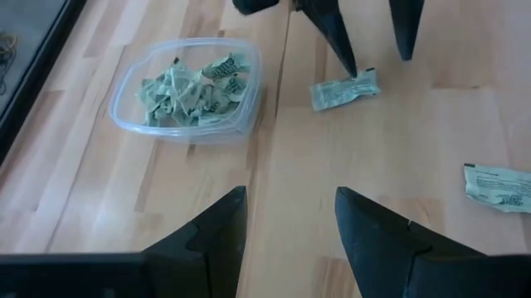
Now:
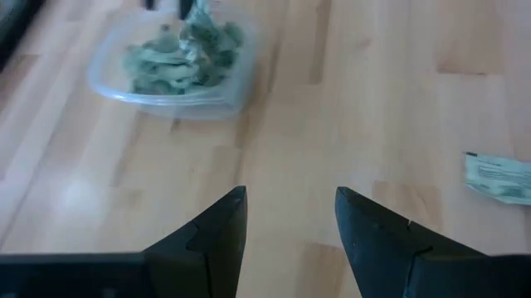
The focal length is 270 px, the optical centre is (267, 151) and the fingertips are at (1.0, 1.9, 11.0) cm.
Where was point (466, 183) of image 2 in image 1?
[466, 193]
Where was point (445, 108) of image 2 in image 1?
[442, 123]
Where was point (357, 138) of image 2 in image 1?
[360, 156]
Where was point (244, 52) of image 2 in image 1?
[250, 80]
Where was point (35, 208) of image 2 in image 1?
[68, 232]
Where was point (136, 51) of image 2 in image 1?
[151, 85]
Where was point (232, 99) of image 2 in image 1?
[242, 125]
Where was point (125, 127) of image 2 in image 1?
[144, 156]
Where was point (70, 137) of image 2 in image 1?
[95, 168]
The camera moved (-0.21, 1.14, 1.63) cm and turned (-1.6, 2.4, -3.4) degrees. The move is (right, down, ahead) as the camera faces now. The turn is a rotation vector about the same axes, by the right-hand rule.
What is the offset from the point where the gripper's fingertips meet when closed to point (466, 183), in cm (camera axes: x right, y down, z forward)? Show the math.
Same point in image 1: (466, 193)
Lens distortion: small
Corrected for the turn = (466, 193) rotated by (1.6, -2.4, 3.4) degrees = (446, 195)
Parallax in x = 446 - 466 = -20 px
Pixels from centre = 446 - 267 = 179 px
Depth = (focal length * move right - pixels from centre * move ahead) / parallax = (270 * (-0.21) - 179 * 1.63) / (-20) = (-56.7 - 291.77) / (-20) = -348.47 / (-20) = 17.4 cm
Right of the camera ≈ 13.0 cm
Down from the camera ≈ 2.1 cm
Offset = (right, down, depth) - fingertips = (13.0, 2.1, 17.4) - (1.0, 1.9, 11.0) = (12.0, 0.2, 6.4) cm
Would the fingertips close on that exact spot? no
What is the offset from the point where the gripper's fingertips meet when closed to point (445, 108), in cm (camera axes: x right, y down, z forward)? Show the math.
Same point in image 1: (442, 123)
Lens distortion: small, but there's too little parallax to triangulate reliably
Estimated depth ≈ 19.3 cm
Right of the camera ≈ 12.9 cm
Down from the camera ≈ -3.1 cm
Offset = (right, down, depth) - fingertips = (12.9, -3.1, 19.3) - (1.0, 1.9, 11.0) = (11.9, -5.0, 8.3) cm
Would the fingertips close on that exact spot? no
